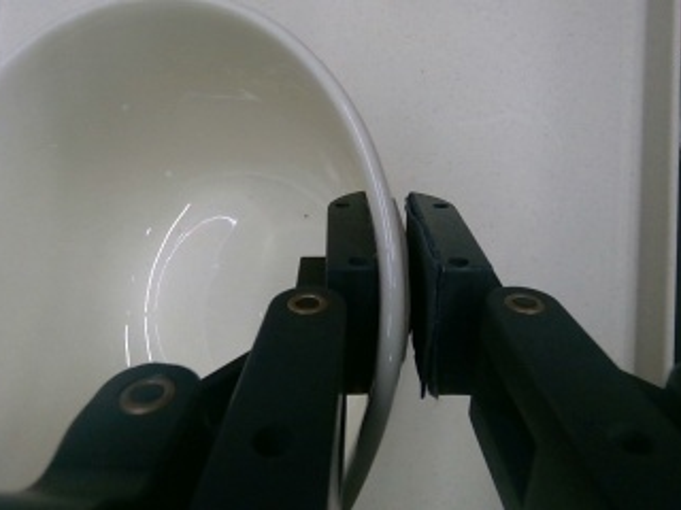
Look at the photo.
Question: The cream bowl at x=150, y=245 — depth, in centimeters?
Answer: 15.0 cm

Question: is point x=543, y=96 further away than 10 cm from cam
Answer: yep

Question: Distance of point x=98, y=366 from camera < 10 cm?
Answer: nope

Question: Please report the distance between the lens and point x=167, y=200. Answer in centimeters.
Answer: 14.6 cm

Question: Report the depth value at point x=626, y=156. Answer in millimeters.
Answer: 168 mm

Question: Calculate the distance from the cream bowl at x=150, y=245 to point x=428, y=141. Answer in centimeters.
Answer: 10.5 cm

